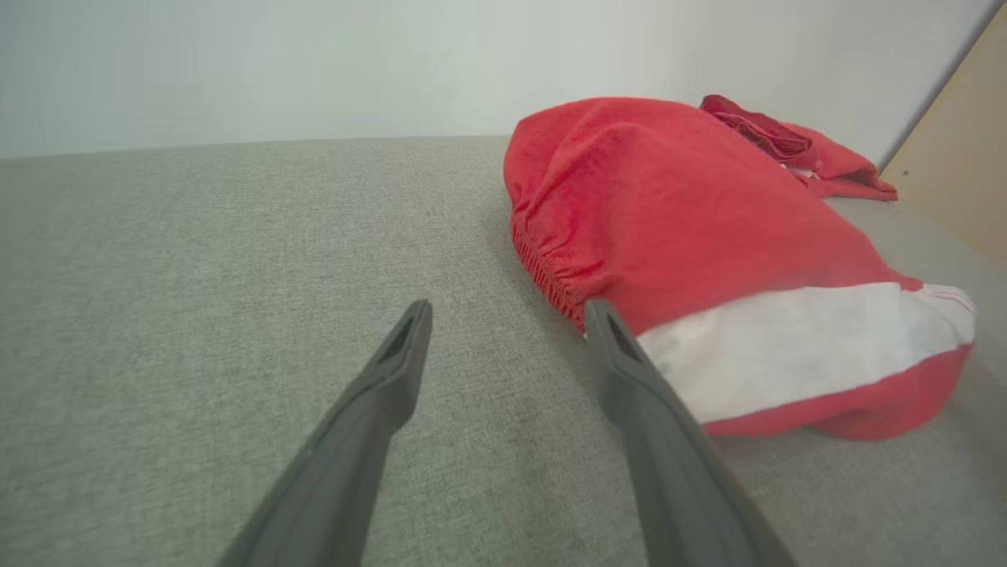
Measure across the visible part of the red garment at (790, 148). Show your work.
True span ≈ 22.2 cm
Endpoints: (702, 100), (882, 199)
Apparent span = √((882 − 702)² + (199 − 100)²) = 205 px
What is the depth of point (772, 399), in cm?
12.8
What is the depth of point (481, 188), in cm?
26.6
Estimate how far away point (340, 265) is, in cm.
18.4
